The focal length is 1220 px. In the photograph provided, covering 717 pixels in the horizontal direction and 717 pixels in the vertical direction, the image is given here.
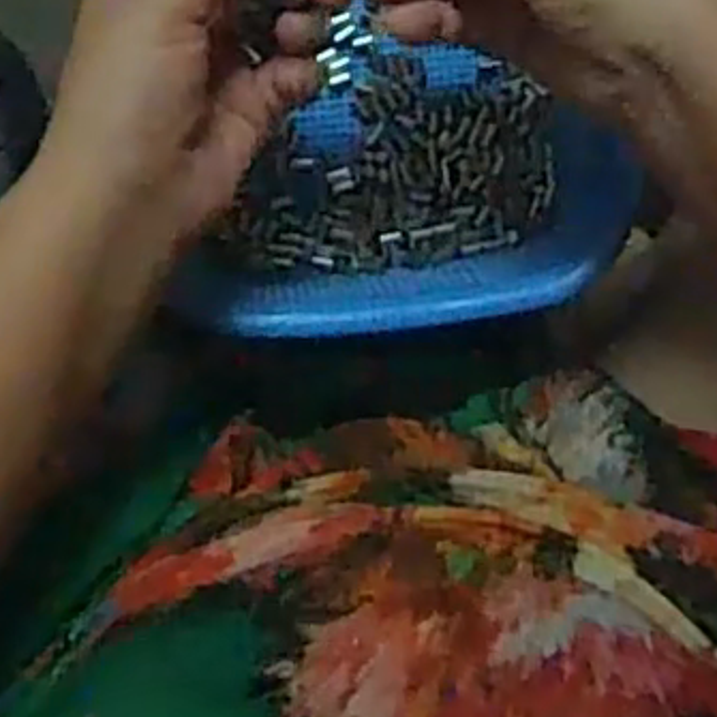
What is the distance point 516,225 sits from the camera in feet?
1.82

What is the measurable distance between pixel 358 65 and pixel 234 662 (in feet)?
0.89

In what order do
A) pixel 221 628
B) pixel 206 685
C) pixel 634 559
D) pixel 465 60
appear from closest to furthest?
pixel 206 685 → pixel 221 628 → pixel 634 559 → pixel 465 60

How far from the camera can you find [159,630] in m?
0.41

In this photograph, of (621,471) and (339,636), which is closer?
(339,636)

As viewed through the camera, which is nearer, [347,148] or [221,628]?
[221,628]

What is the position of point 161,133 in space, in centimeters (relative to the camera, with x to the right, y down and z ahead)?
(-6.2, -7.1, 38.0)

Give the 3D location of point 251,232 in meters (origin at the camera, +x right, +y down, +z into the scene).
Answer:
(-0.048, -0.057, 0.540)

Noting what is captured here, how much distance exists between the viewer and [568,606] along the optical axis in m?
0.41

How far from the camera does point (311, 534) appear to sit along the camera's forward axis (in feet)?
1.52

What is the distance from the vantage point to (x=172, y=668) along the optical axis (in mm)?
386

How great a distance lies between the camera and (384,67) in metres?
0.54

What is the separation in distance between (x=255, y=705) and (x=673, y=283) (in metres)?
0.25

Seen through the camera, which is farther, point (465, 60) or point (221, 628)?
point (465, 60)

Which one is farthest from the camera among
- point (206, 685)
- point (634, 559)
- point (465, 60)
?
point (465, 60)

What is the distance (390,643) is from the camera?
403 mm

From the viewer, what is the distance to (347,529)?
0.46 m

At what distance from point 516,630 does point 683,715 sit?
0.08 meters

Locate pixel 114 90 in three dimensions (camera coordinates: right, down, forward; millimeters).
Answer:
(-76, -83, 373)

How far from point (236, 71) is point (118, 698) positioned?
21.3 centimetres

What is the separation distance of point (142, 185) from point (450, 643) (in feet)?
0.57

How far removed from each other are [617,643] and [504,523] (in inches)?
3.77

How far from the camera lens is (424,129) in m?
0.54
